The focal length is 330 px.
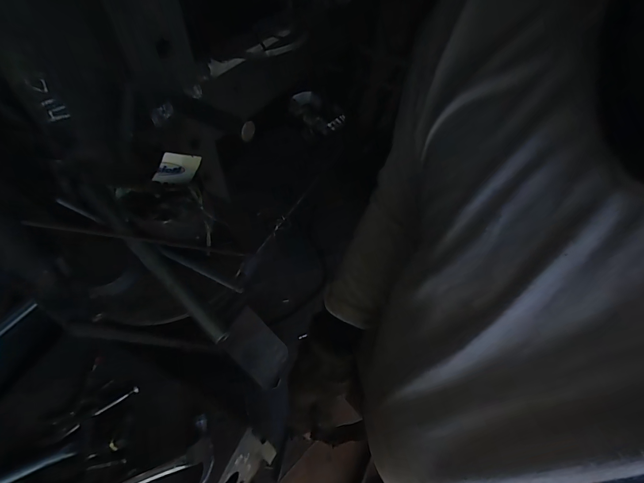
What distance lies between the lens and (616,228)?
0.483 feet

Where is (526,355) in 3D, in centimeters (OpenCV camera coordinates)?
(11.4, 6.4, 18.6)

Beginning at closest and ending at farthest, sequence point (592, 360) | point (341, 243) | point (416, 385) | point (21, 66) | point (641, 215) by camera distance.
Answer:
1. point (641, 215)
2. point (592, 360)
3. point (416, 385)
4. point (21, 66)
5. point (341, 243)

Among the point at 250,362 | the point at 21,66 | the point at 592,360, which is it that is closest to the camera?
the point at 592,360

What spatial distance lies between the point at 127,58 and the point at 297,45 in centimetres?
33.1

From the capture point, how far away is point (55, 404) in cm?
69.2

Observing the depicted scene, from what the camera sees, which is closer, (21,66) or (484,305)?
(484,305)

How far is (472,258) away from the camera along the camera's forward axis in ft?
0.651

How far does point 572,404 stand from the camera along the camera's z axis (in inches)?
6.67

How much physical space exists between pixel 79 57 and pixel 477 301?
0.642 metres

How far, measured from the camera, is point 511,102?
6.89 inches

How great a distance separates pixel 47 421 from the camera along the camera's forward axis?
0.672 metres

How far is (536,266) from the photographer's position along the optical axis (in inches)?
6.70

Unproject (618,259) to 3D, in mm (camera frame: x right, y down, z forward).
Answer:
(132, 8, 149)

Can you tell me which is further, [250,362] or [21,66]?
[250,362]

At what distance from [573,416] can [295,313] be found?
4.211 feet

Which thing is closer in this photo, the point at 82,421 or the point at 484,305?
the point at 484,305

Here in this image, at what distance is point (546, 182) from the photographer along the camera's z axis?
0.165 meters

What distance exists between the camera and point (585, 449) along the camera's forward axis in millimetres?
163

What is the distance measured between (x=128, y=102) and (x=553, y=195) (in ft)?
2.160

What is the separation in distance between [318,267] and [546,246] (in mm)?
1280

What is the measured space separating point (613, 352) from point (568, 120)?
4.33 inches

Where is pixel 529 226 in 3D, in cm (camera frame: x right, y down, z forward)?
(10.7, -0.8, 17.2)
